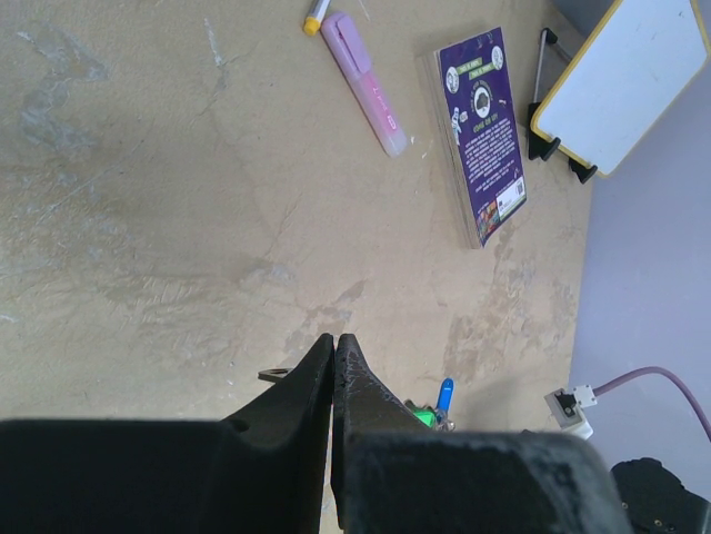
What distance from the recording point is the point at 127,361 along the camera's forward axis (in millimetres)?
250

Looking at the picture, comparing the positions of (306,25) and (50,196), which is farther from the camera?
(306,25)

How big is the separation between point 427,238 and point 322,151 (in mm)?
151

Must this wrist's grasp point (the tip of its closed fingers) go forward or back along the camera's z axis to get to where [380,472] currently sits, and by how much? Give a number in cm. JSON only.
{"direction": "back", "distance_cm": 11.8}

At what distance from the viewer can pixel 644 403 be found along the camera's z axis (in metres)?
0.72

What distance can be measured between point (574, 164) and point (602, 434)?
48.2 cm

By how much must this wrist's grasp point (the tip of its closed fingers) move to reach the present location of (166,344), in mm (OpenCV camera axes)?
(-112, 20, 117)

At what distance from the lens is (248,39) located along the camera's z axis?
10.99 inches

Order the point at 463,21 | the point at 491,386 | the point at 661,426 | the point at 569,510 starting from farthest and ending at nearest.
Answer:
the point at 661,426 > the point at 491,386 > the point at 463,21 > the point at 569,510

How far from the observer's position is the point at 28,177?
209 mm

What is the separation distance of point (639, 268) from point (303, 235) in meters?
0.65

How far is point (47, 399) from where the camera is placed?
225mm

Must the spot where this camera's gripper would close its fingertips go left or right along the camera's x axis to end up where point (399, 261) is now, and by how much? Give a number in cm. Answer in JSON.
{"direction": "right", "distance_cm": 4.4}

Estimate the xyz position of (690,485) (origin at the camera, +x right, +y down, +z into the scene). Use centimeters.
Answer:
(52.1, 33.9, 67.7)

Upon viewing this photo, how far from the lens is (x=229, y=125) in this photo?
277mm

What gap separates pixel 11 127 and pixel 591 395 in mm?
508

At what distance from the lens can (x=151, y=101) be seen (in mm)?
244

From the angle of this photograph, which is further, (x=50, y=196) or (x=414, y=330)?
(x=414, y=330)

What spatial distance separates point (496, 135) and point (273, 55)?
26.5 cm

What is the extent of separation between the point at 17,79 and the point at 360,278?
0.26 m

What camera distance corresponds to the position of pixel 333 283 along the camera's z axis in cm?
35.5

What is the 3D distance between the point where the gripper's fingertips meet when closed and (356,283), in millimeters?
225

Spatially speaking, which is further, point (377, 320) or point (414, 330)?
point (414, 330)

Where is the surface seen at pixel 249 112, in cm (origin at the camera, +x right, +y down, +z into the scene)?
(-7.4, -10.5, 28.6)

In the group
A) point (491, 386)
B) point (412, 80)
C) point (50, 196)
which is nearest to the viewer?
point (50, 196)

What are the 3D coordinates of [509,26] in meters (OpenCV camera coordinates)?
(0.171, -0.282, 0.494)

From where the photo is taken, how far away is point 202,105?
26.4 cm
